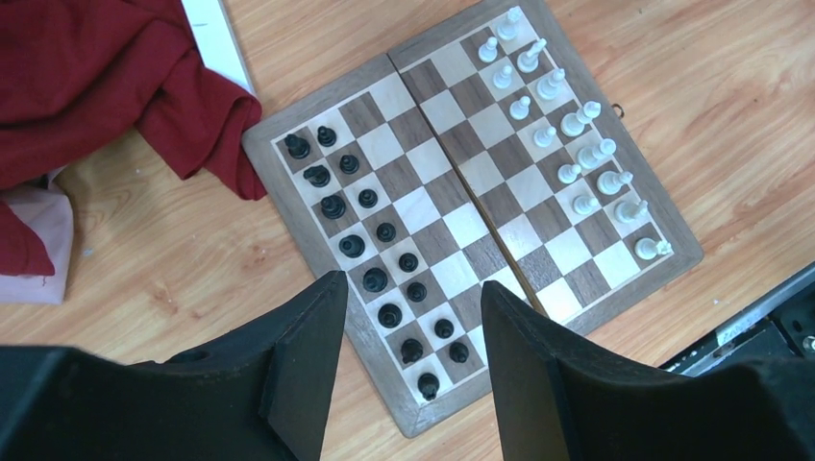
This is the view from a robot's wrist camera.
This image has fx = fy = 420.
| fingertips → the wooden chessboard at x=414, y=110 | 233 millimeters. |
